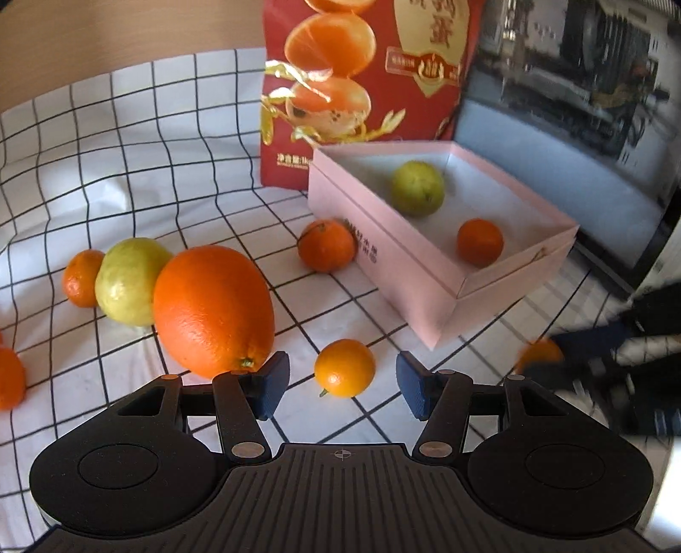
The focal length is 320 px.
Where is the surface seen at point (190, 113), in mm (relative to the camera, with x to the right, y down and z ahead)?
(-168, -187, 292)

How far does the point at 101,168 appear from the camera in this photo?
220 mm

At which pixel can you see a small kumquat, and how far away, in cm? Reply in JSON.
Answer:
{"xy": [344, 368], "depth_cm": 16.3}

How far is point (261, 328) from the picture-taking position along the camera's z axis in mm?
160

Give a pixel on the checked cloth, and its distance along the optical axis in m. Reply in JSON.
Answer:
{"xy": [127, 169], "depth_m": 0.237}

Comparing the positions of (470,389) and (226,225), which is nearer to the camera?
(470,389)

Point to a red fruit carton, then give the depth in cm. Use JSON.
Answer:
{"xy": [362, 81], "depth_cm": 27.5}

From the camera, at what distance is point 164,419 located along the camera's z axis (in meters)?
0.065

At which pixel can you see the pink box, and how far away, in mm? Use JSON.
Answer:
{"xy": [447, 289], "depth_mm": 181}

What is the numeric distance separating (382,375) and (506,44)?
1.673ft

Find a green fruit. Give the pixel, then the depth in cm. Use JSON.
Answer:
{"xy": [417, 188], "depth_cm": 30.0}

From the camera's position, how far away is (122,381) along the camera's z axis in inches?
6.40

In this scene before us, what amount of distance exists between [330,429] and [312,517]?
0.426 ft

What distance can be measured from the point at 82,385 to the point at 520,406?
23.9 centimetres

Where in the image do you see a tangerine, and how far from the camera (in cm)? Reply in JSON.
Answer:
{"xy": [479, 242], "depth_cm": 26.5}

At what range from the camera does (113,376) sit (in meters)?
0.163

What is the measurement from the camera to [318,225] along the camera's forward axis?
0.243 metres

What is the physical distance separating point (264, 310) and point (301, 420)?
6.6cm

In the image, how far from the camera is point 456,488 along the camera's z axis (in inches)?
1.86

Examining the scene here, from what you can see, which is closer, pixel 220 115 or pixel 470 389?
pixel 470 389

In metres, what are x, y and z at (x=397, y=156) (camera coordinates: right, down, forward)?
(0.063, -0.137, 0.331)

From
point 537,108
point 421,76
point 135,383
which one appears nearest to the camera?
point 135,383

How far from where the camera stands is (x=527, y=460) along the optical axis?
0.050 metres
